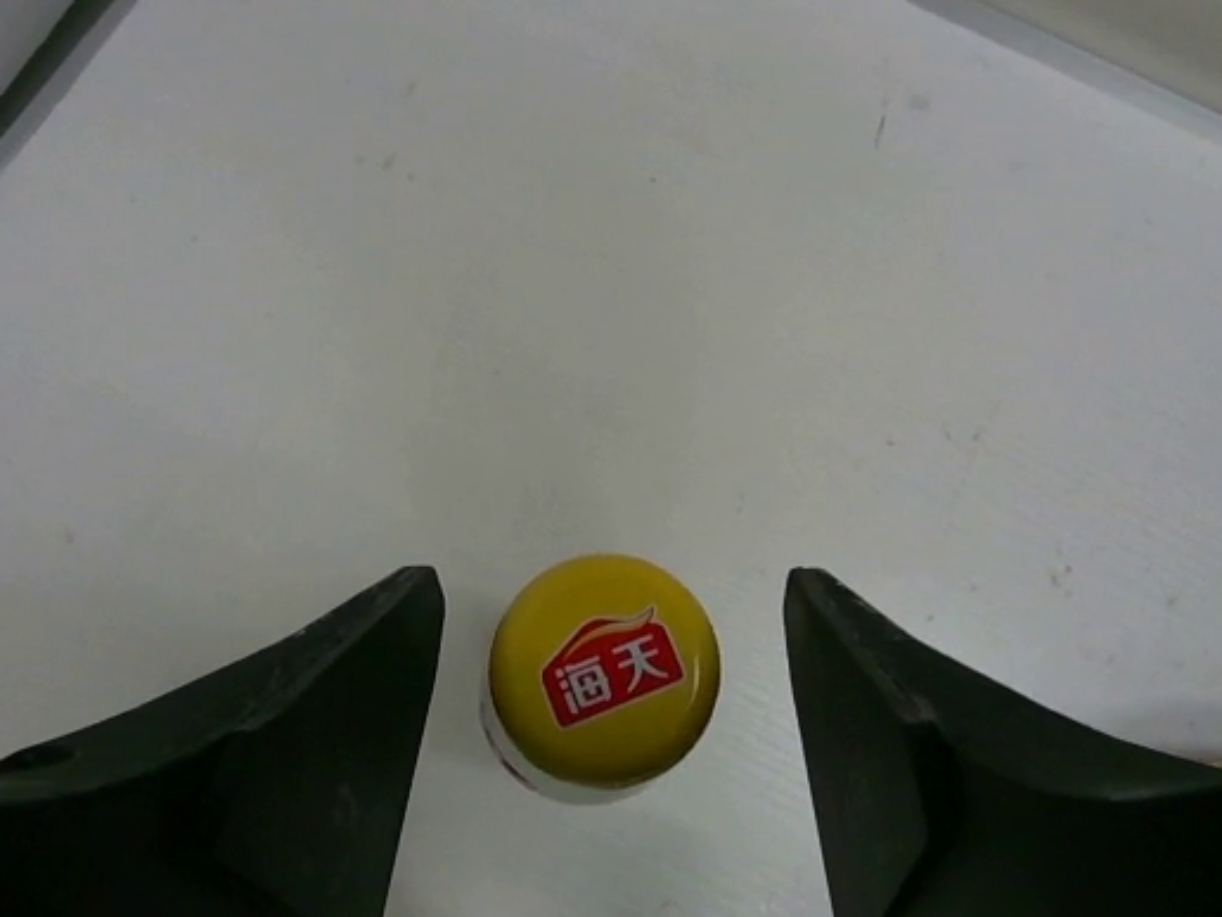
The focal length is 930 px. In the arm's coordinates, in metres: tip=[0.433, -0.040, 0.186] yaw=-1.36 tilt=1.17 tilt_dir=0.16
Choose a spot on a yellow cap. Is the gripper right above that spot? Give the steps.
Yellow cap: pixel (602, 676)
Going straight down, the gripper lands at: (609, 589)
Error right in the picture ~ -0.002 m
Error up in the picture ~ -0.016 m
Picture right, in the arm's axes = (cos(yaw), sin(yaw)) = (cos(-1.36), sin(-1.36)) = (0.209, -0.978)
Picture up, in the arm's axes = (-sin(yaw), cos(yaw)) = (0.978, 0.209)
Move = error right * picture right + error up * picture up = -0.002 * (0.209, -0.978) + (-0.016) * (0.978, 0.209) = (-0.016, -0.001) m
Goal = tip + move = (0.433, -0.040) + (-0.016, -0.001) = (0.417, -0.041) m
Distance to move = sqrt((-0.016)**2 + (-0.001)**2) = 0.016 m
Lined up (within 0.02 m)? 0.016 < 0.02, so yes
